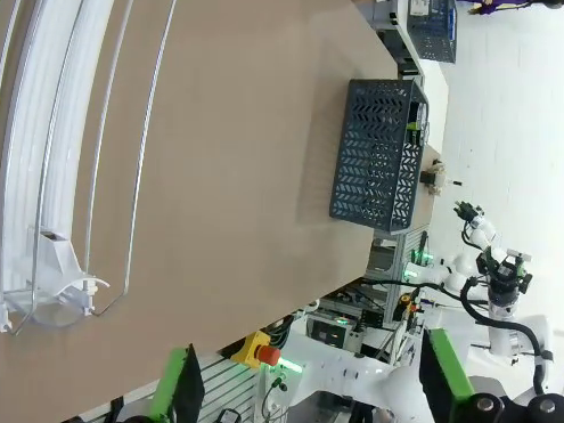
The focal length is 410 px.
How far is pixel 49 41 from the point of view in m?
0.247

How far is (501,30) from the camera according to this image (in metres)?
3.948

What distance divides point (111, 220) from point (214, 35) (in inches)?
8.74

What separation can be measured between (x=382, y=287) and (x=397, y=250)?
0.303 m

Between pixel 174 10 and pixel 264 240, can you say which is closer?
pixel 174 10

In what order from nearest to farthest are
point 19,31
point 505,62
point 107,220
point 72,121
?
point 19,31, point 72,121, point 107,220, point 505,62

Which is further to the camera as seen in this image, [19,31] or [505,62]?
[505,62]

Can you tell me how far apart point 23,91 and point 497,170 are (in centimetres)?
455.0

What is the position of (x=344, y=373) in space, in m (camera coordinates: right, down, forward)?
(0.144, 0.375, 0.897)

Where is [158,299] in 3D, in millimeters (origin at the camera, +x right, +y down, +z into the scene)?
(-129, 90, 409)

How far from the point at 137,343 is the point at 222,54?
0.320 metres

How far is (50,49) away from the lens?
0.250 meters

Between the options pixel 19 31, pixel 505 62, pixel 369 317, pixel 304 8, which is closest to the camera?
pixel 19 31

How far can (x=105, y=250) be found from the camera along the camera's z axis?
13.34 inches

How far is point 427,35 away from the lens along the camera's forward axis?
1.226 meters

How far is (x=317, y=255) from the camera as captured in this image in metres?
0.783

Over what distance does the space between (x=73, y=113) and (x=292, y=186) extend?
0.397 meters

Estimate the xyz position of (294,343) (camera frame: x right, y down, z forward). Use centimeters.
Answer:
(3.0, 33.1, 99.5)

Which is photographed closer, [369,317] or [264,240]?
[264,240]

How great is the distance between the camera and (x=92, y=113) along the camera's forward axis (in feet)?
0.992

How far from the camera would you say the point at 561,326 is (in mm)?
3552

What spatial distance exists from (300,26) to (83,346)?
0.502 meters

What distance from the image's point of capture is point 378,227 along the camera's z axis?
761 millimetres
